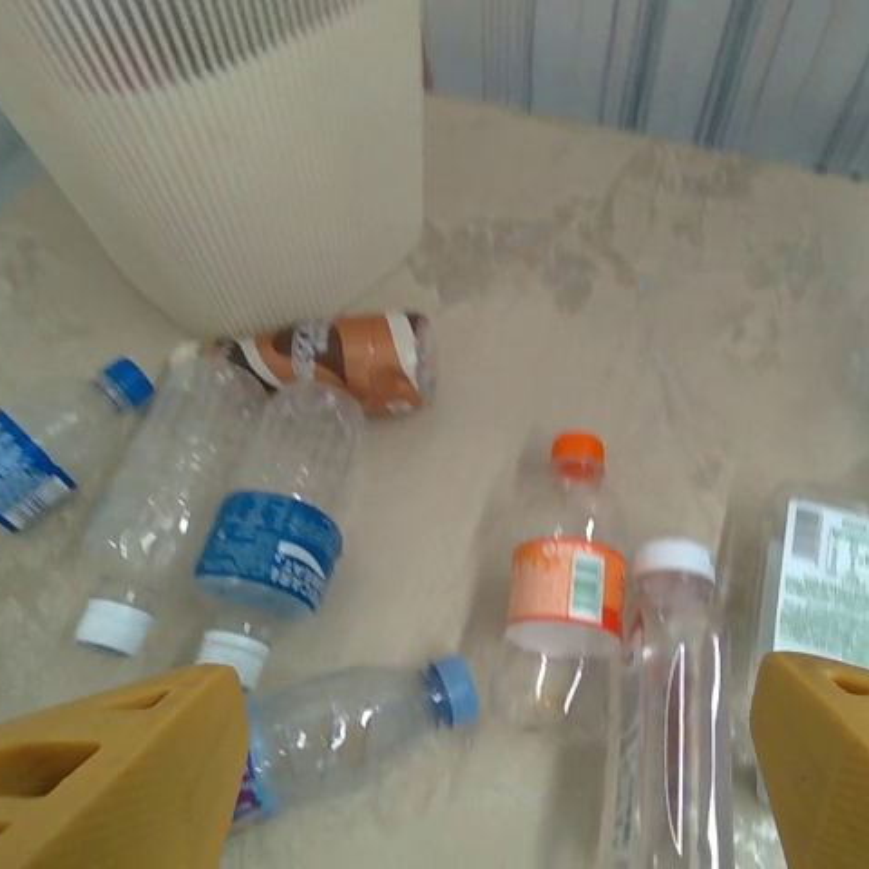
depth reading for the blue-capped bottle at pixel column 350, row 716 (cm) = 32.0
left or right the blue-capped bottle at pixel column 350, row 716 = left
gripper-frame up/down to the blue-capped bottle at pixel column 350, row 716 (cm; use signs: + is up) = -18.5
